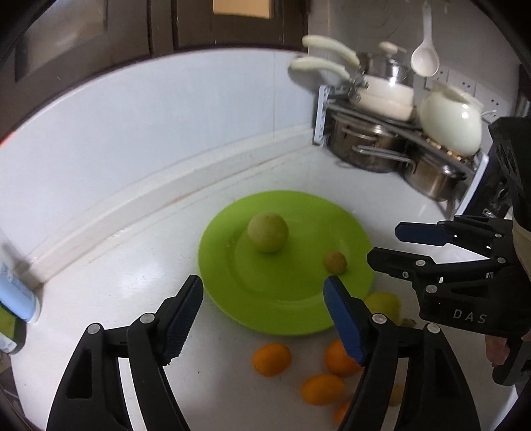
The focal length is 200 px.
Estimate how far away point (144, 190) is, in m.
0.294
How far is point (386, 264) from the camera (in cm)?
12.1
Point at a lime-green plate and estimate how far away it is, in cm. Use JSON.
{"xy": [273, 293], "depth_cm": 21.6}
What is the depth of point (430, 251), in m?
0.252
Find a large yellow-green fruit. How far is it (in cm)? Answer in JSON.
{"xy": [268, 232], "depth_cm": 22.9}
